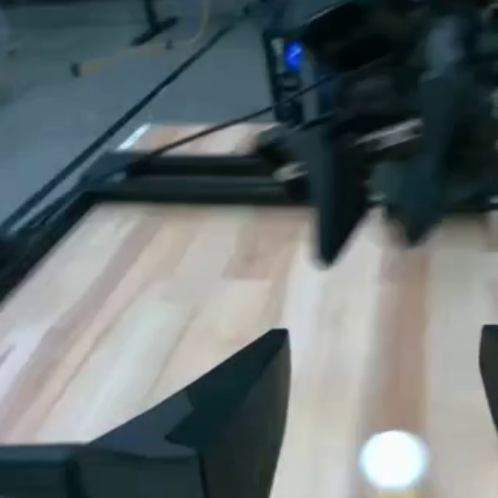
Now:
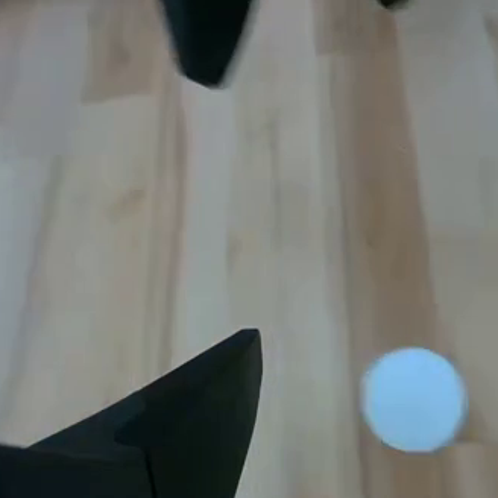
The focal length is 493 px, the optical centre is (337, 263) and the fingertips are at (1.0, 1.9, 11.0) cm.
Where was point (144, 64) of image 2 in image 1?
[268, 263]
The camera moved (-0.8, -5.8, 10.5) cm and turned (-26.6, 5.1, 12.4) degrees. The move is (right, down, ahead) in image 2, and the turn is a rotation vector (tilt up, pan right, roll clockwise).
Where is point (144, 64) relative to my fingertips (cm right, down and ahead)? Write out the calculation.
Same point in image 1: (268, 263)
Lens distortion: small
With the camera's turn undone = (268, 263) rotated by (26.6, -5.1, -12.4) degrees = (187, 39)
Shift in x = 187 − 144 = 43 px
Pixels from centre = 187 − 337 = -150 px
Depth = (focal length × move right − pixels from centre × move ahead) / shift = (493 × (-0.8) − (-150) × 10.5) / 43 = (-394.4 − (-1575)) / 43 = 1180.6 / 43 = 27.5 cm
Right of the camera = (x − centre x) × depth / focal length = (144 − 337) × 27.5 / 493 = -10.8 cm
Down from the camera = (y − centre y) × depth / focal length = (64 − 263) × 27.5 / 493 = -11.1 cm
From the fingertips = (right, down, depth) − fingertips = (-10.8, -11.1, 27.5) − (1.0, 1.9, 11.0) = (-11.8, -13.0, 16.5) cm
If I closed now, would that point be between the fingertips? no
